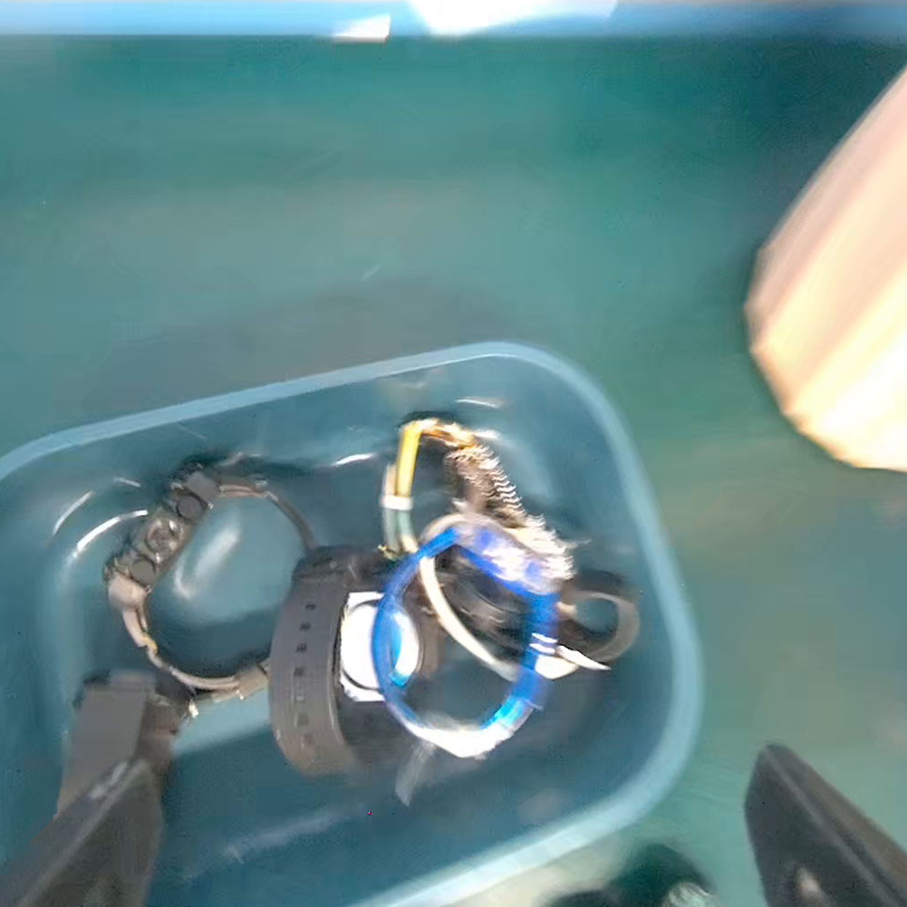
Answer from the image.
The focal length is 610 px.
Aligning the TCP with the chunky black watch at column 315, row 672 requires a shift to the left.
The along-axis distance from the fingertips to the chunky black watch at column 315, row 672 works out to 8.3cm.
